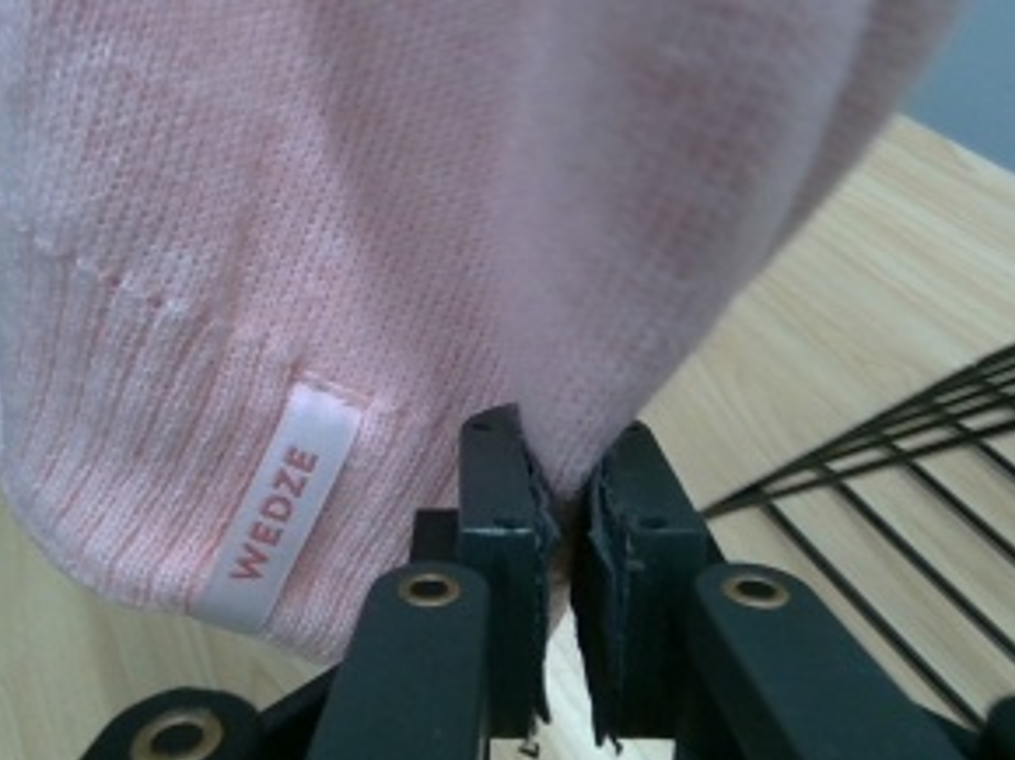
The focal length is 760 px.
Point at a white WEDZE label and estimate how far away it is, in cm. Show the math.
Pixel: (313, 439)
Edge pixels: (247, 495), (314, 525)
Span in the image = √((314 − 247)² + (525 − 495)²) = 73 px
Actual span ≈ 1.2 cm
Depth = focal length × actual span ÷ span in the image = 760 × 1.2 ÷ 73 = 12.5 cm
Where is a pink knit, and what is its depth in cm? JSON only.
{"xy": [439, 204], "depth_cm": 9.7}
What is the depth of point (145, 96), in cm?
9.1
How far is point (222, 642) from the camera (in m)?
0.265
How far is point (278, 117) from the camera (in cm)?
9.5
